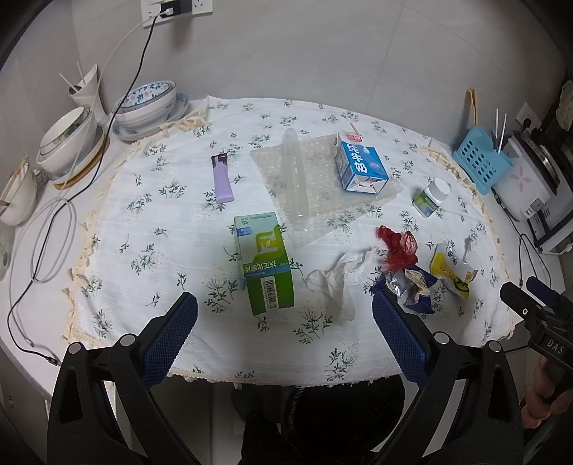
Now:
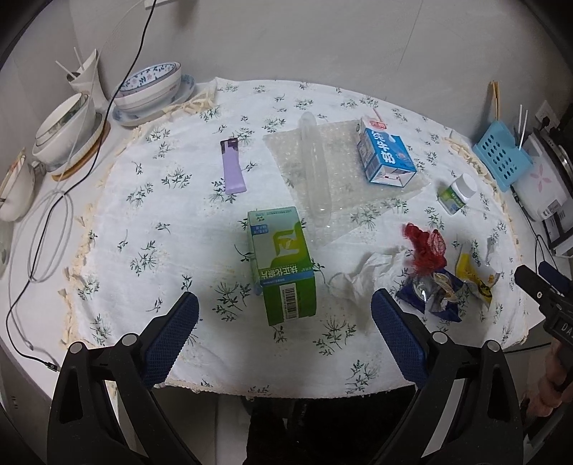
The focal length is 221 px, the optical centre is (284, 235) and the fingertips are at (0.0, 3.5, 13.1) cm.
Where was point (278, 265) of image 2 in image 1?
[259, 261]
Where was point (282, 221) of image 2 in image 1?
[264, 225]
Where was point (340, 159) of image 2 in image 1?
[319, 171]
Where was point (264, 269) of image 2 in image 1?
[248, 264]
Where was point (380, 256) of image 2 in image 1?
[352, 254]
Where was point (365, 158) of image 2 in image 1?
[341, 169]
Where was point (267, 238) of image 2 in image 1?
[250, 238]
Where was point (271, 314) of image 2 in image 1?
[255, 305]
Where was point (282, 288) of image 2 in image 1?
[263, 280]
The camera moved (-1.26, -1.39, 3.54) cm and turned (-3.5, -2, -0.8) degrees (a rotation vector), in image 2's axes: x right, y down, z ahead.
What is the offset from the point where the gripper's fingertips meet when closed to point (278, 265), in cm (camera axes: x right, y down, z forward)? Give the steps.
In image 1: (259, 261)
Lens distortion: small
Corrected for the turn = (259, 261) rotated by (3.5, 2, 0.8) degrees = (267, 247)
Shift in y = 247 - 265 = -18 px
Pixels from centre = 247 - 235 = 12 px
Depth = (focal length * move down - pixels from centre * move ahead) / shift = (221 * (-1.39) - 12 * 3.54) / (-18) = (-307.19 - 42.48) / (-18) = -349.67 / (-18) = 19.4 cm
Right of the camera = (x - centre x) * depth / focal length = (278 - 284) * 19.4 / 221 = -0.5 cm
Down from the camera = (y - centre y) * depth / focal length = (265 - 235) * 19.4 / 221 = 2.6 cm
Offset = (right, down, depth) - fingertips = (-0.5, 2.6, 19.4) - (0.0, 3.5, 13.1) = (-0.5, -0.9, 6.3) cm
Would closing now pinch that exact spot? no
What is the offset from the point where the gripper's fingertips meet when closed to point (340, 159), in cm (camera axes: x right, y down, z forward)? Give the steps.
In image 1: (319, 171)
Lens distortion: too large to triangulate
Depth ~ 30.5 cm
Right of the camera ~ 8.3 cm
Down from the camera ~ -11.2 cm
Offset = (right, down, depth) - fingertips = (8.3, -11.2, 30.5) - (0.0, 3.5, 13.1) = (8.3, -14.7, 17.4) cm
Would closing now pinch that exact spot? no
